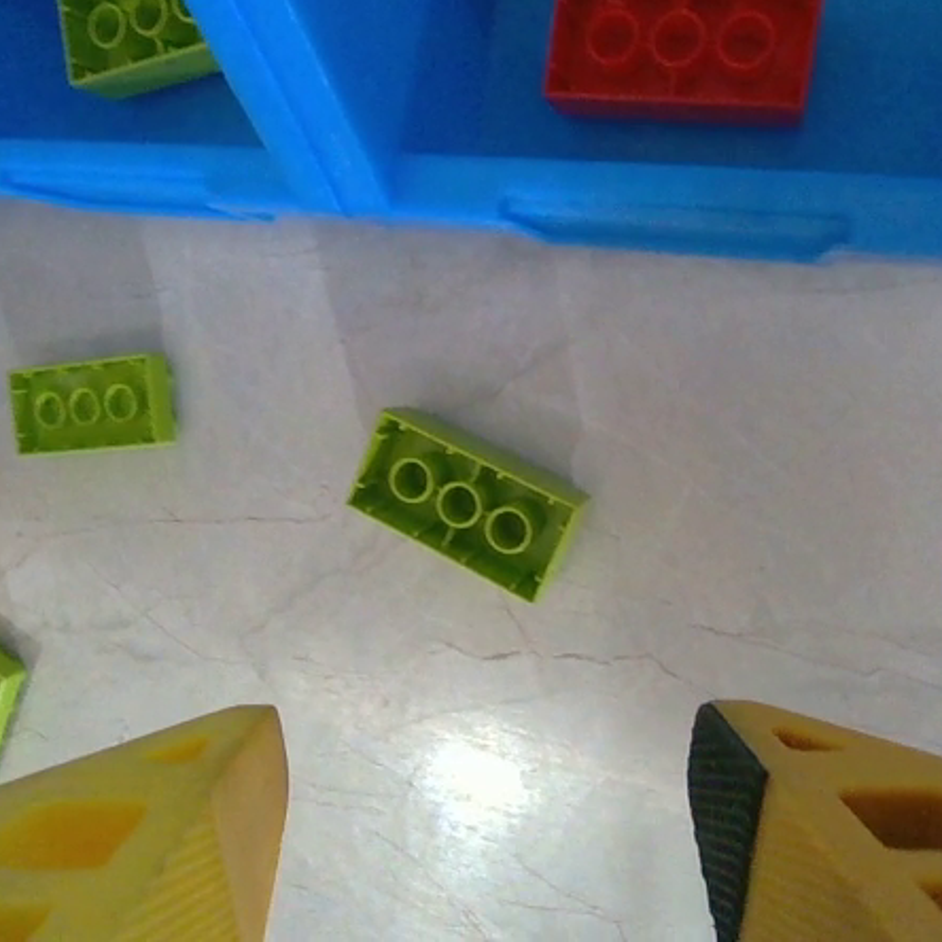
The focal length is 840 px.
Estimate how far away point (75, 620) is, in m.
0.32
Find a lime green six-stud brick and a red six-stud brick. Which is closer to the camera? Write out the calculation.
Lime green six-stud brick: pixel (467, 503), depth ≈ 24.5 cm
Red six-stud brick: pixel (682, 41), depth ≈ 20.5 cm
Comparison: 20.5 < 24.5
Closer to the camera: red six-stud brick
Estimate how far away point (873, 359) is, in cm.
21.8
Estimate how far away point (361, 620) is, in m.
0.28
